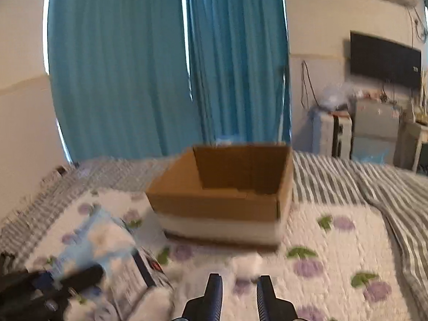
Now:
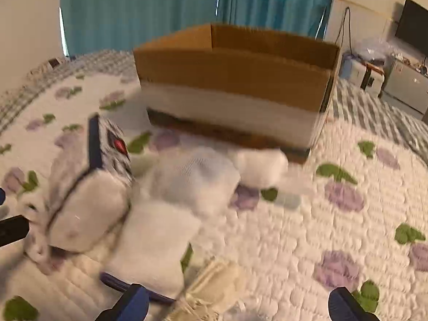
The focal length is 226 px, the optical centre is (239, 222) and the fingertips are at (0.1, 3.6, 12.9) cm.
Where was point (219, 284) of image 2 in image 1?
out of view
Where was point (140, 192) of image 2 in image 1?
[178, 296]
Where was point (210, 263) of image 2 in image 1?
out of view
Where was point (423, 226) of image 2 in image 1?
[376, 268]
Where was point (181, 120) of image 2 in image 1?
[189, 238]
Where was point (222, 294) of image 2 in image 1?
out of view
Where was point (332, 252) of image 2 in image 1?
[302, 307]
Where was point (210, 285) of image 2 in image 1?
out of view
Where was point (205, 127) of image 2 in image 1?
[206, 241]
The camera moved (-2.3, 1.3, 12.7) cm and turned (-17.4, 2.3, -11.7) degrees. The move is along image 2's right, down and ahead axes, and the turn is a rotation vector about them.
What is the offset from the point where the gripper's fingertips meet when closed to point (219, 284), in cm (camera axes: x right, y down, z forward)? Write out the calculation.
Same point in image 1: out of view, so can't triangulate
Depth by eye ≈ 13.6 cm
Right of the camera ≈ -1.2 cm
Down from the camera ≈ 3.9 cm
Offset = (right, down, depth) − fingertips = (-1.2, 3.9, 13.6) − (0.1, 3.6, 12.9) = (-1.3, 0.3, 0.7) cm
Would closing now pinch that exact spot? maybe
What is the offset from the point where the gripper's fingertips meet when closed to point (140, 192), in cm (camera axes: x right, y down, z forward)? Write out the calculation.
Same point in image 1: (178, 296)
Lens distortion: too large to triangulate
Depth by eye ≈ 15.4 cm
Right of the camera ≈ -7.3 cm
Down from the camera ≈ -2.2 cm
Offset = (right, down, depth) − fingertips = (-7.3, -2.2, 15.4) − (0.1, 3.6, 12.9) = (-7.4, -5.8, 2.5) cm
Would closing now pinch that exact spot? no
